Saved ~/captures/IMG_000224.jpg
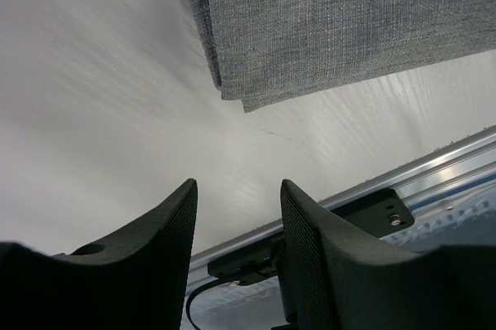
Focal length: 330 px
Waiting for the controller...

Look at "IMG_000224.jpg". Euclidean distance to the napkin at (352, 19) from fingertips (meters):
0.089
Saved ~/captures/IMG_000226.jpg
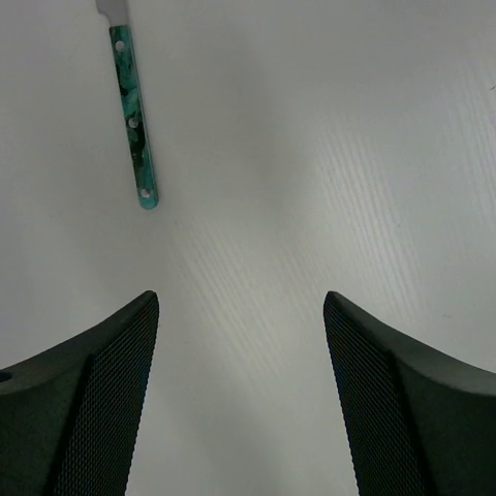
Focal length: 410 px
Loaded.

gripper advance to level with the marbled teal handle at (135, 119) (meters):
0.153
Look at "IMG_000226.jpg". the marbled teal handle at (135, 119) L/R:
left
